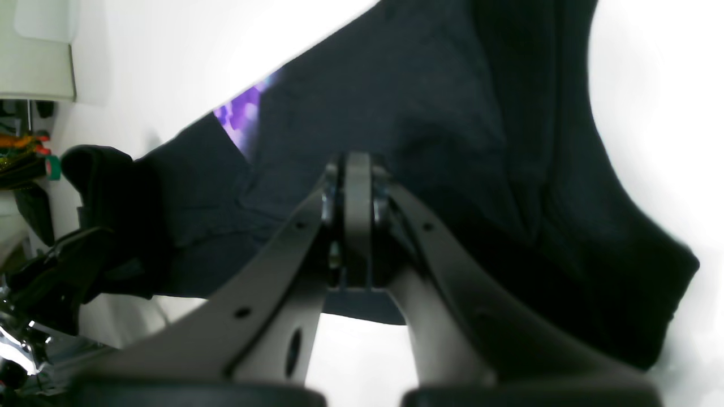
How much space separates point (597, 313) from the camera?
5.26 inches

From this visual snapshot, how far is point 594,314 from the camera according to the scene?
0.134 meters

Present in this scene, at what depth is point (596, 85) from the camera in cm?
12.6

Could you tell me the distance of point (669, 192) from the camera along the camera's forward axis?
11.8cm

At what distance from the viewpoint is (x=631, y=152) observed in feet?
0.403

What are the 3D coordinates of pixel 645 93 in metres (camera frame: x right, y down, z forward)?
(0.110, -0.043, 0.119)

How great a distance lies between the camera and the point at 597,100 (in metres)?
0.127

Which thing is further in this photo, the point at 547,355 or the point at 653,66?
the point at 653,66

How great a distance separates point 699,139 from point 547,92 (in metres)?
0.055

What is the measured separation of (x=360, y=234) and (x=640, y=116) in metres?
0.121

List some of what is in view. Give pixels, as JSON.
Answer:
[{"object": "T-shirt", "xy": [430, 107]}]

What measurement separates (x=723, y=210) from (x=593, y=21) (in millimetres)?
86

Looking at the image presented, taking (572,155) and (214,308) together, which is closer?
(214,308)

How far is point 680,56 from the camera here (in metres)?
0.112

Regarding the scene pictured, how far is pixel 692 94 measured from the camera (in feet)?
0.366

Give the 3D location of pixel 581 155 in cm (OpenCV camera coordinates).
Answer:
(9.3, -2.1, 13.1)

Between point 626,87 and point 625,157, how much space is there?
2.7 centimetres

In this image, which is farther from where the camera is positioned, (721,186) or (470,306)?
(721,186)
